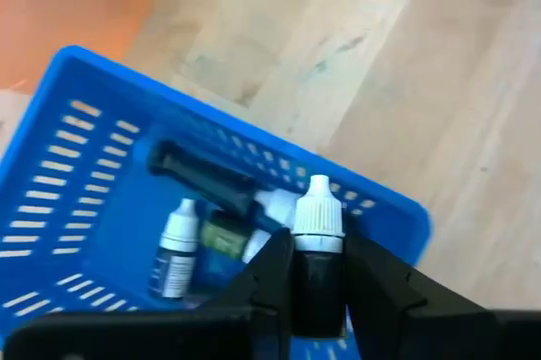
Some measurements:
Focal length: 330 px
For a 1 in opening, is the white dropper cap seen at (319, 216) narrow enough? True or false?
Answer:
true
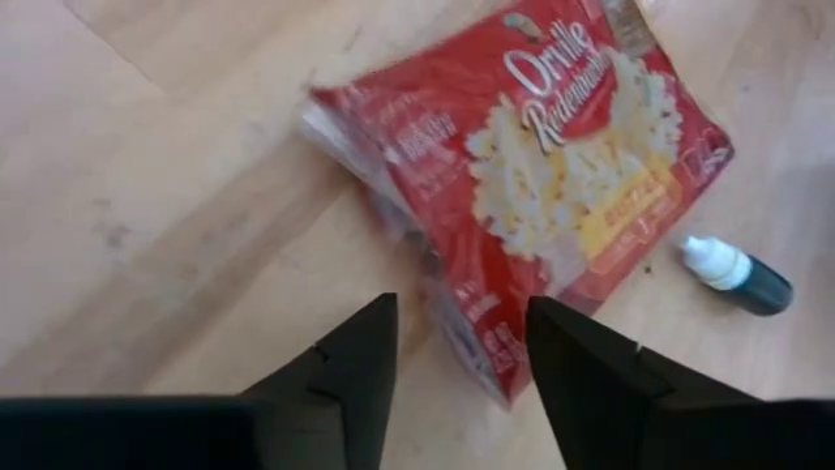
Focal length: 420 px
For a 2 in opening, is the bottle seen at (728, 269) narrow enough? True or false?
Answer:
true
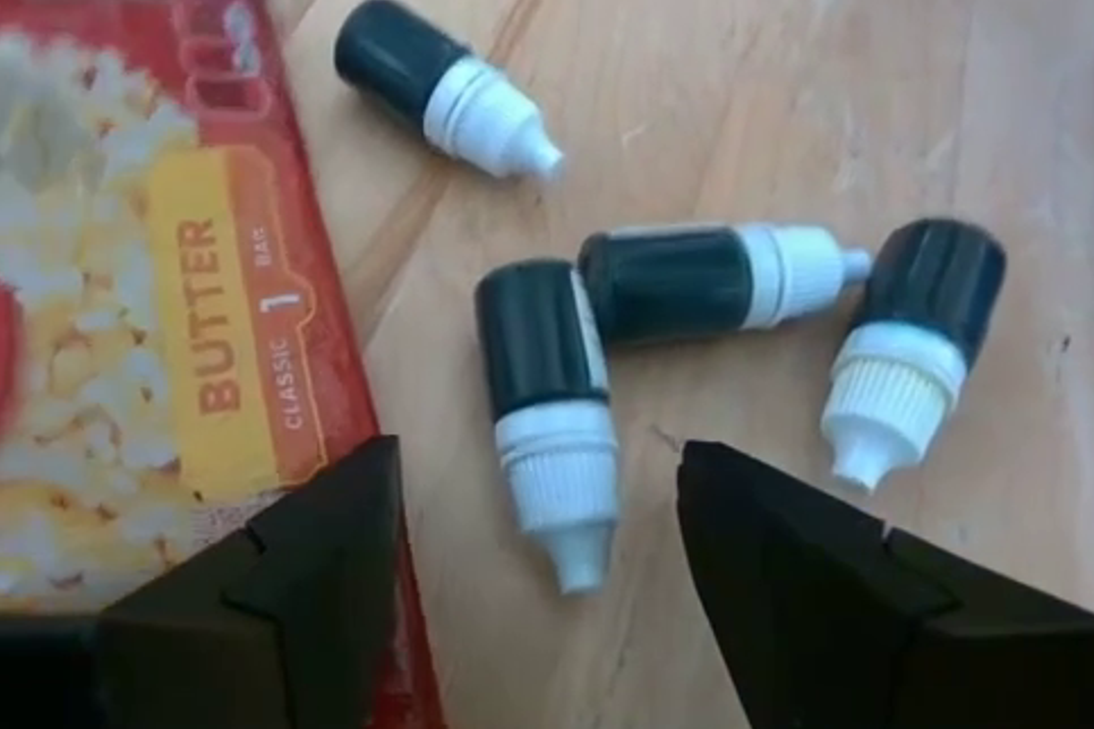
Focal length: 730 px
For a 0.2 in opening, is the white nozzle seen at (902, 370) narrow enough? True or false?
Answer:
false
